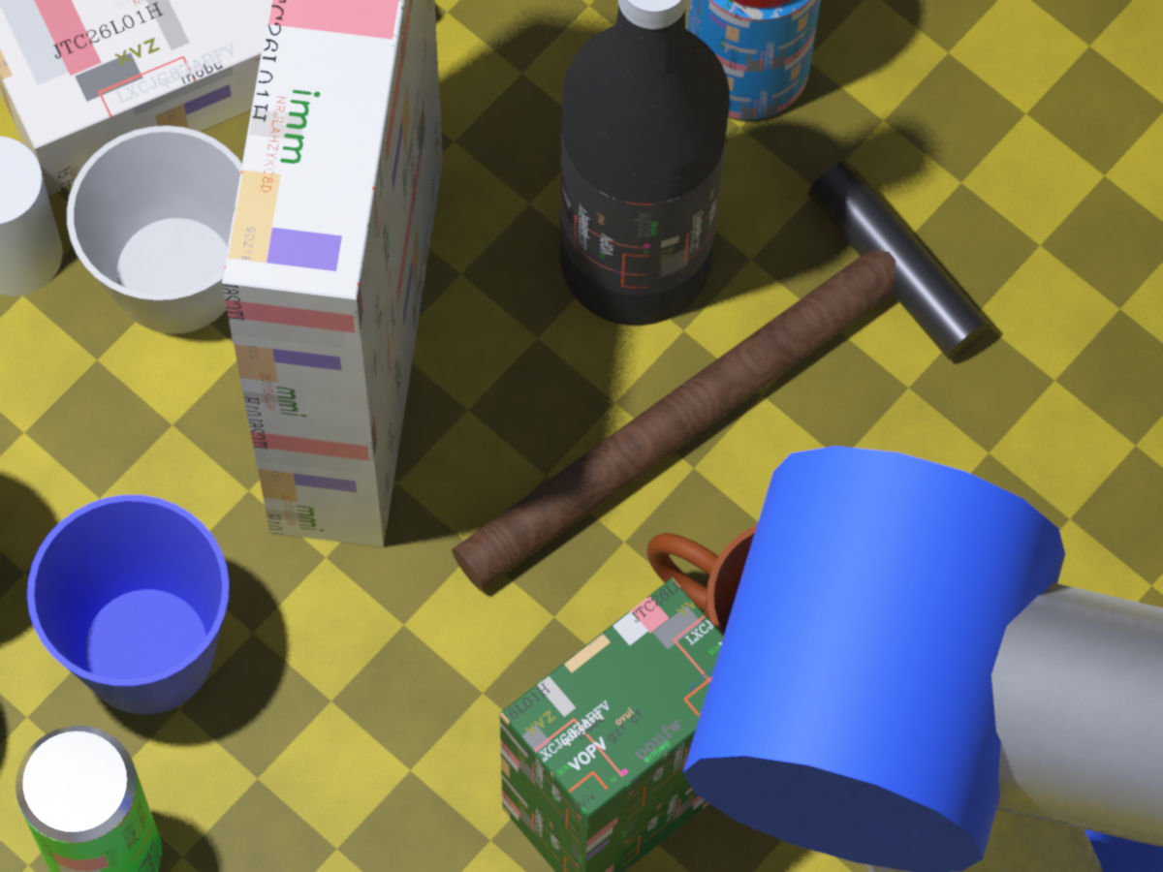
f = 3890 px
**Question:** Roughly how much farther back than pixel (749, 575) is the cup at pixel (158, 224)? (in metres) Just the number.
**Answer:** 0.6

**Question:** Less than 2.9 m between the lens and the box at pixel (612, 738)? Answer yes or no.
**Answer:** yes

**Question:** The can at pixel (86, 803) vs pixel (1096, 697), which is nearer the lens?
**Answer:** pixel (1096, 697)

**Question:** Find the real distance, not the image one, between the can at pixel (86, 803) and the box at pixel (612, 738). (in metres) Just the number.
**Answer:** 0.2

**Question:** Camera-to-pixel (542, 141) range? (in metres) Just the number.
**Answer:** 2.0

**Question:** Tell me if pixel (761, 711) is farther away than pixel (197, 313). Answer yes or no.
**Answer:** no

